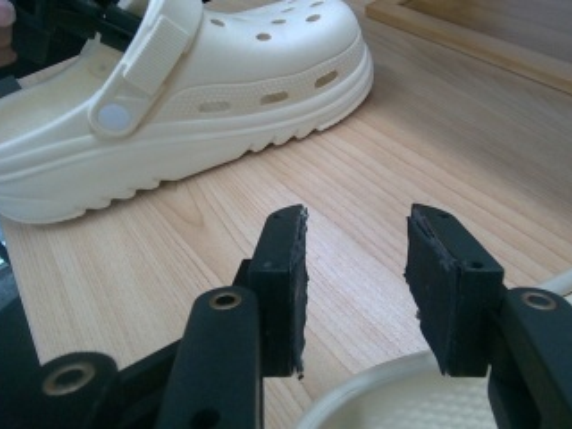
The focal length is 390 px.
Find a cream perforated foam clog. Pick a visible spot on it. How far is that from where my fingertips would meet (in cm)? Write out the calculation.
Where the fingertips would meet: at (355, 236), depth ≈ 11.2 cm
Cream perforated foam clog: at (224, 84), depth ≈ 21.9 cm
Forward = object depth - fingertip depth = 21.9 - 11.2 = 10.7 cm
Right of the fingertips ≈ -6.5 cm
Down from the fingertips ≈ -8.0 cm
Total distance = sqrt(forward^2 + right^2 + down^2) = sqrt(10.7^2 + (-6.5)^2 + (-8.0)^2) = 14.9 cm
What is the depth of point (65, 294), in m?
0.21
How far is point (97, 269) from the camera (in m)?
0.22
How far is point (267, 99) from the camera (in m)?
0.24
